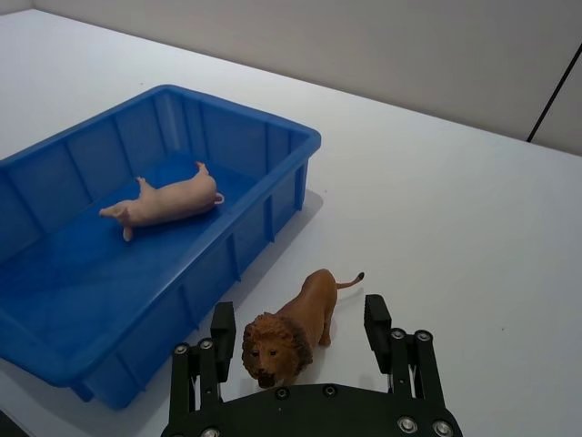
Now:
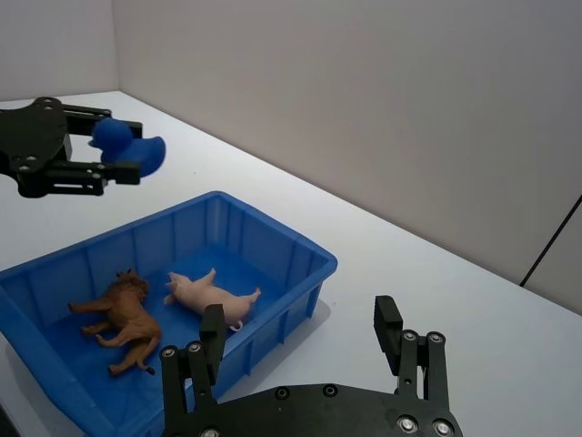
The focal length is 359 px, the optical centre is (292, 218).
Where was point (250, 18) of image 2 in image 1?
out of view
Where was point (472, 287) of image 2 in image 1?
[476, 150]
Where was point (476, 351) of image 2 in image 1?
[491, 214]
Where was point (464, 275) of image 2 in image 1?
[466, 140]
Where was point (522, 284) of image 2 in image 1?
[529, 139]
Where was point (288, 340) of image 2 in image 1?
[279, 237]
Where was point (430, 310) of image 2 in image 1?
[434, 181]
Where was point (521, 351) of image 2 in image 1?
[539, 206]
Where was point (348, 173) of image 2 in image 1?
[320, 52]
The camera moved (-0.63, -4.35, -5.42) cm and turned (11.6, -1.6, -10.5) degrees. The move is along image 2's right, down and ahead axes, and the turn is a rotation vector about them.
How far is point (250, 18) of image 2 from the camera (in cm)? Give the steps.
Same point in image 1: out of view, so can't triangulate
Depth: about 58.2 cm
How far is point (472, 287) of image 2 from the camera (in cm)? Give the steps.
Same point in image 1: (476, 150)
Lens distortion: small
Without the rotation = (476, 150) rotated by (-11.6, 1.6, 10.5) degrees = (490, 258)
Parallax in y = 258 - 287 = -29 px
Pixels from centre = 258 - 218 = 40 px
Depth = (focal length * move down - pixels from centre * move ahead) / parallax = (359 * (-4.35) - 40 * (-5.42)) / (-29) = (-1561.65 - (-216.8)) / (-29) = -1344.85 / (-29) = 46.4 cm
